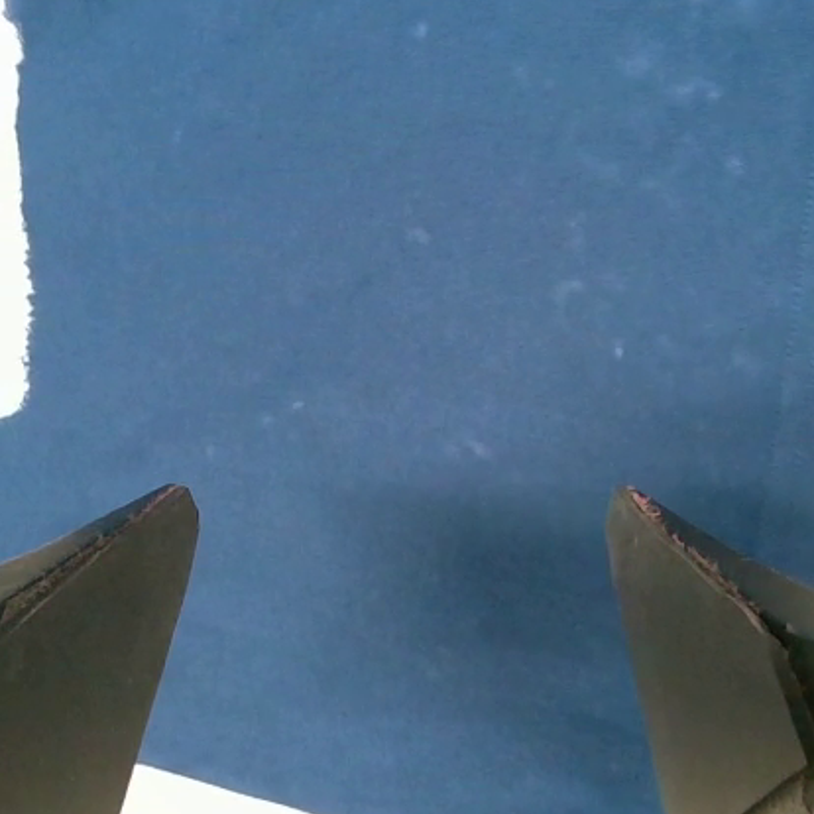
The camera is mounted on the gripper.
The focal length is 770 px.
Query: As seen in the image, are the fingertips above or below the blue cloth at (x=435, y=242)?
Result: below
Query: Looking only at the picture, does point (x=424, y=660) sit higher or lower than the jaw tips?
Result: lower
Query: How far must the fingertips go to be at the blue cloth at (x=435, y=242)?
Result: 93 mm
